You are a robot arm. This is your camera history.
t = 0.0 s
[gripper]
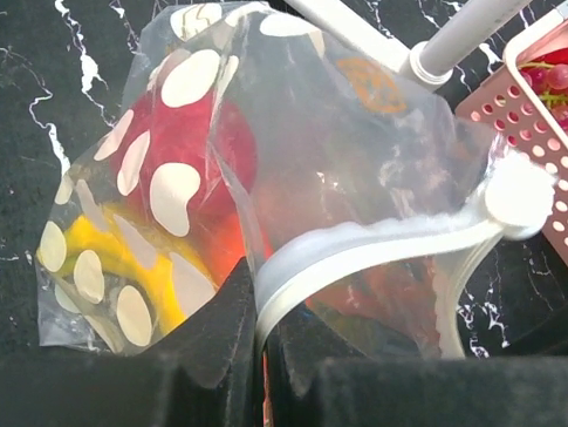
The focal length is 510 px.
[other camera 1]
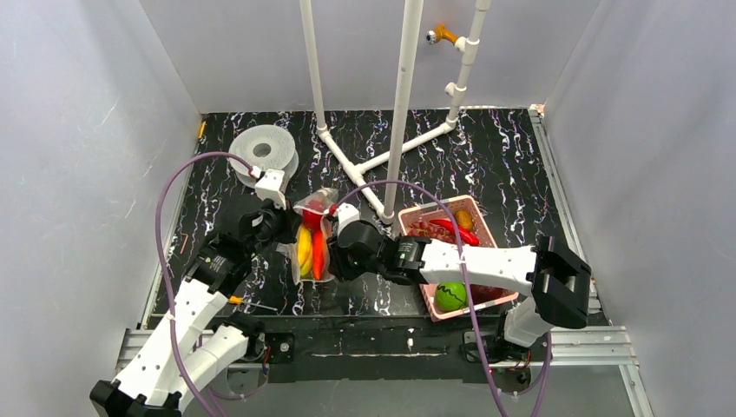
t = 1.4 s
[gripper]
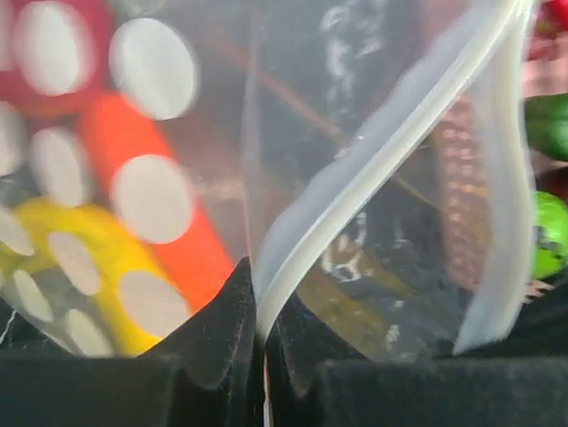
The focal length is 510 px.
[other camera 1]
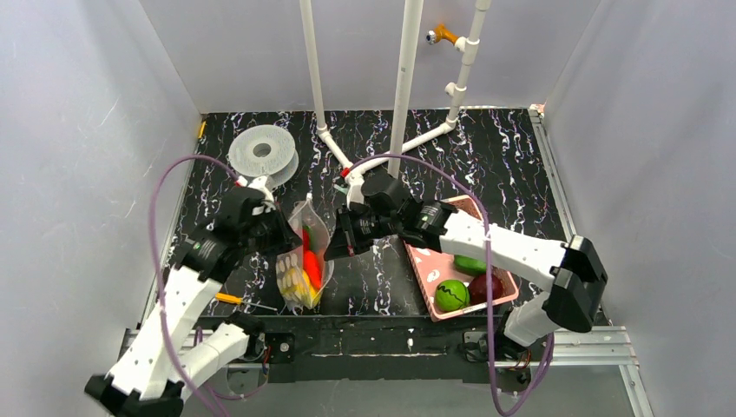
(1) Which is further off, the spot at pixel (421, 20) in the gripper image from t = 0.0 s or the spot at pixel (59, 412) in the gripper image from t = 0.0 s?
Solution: That would be the spot at pixel (421, 20) in the gripper image from t = 0.0 s.
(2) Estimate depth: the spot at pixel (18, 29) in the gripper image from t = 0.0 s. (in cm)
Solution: Roughly 34.5 cm from the viewpoint.
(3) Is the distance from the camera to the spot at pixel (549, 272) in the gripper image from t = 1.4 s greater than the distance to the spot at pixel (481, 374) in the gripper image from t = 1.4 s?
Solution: yes
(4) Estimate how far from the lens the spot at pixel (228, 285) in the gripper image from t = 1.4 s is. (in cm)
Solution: That's 12.0 cm.
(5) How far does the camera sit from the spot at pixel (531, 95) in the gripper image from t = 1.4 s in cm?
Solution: I'd estimate 48.4 cm.
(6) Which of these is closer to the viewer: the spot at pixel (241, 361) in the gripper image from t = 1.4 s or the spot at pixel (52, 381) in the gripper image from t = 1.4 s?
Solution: It looks like the spot at pixel (52, 381) in the gripper image from t = 1.4 s is nearer.
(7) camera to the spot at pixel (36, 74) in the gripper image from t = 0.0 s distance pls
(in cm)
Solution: Maybe 34.2 cm.
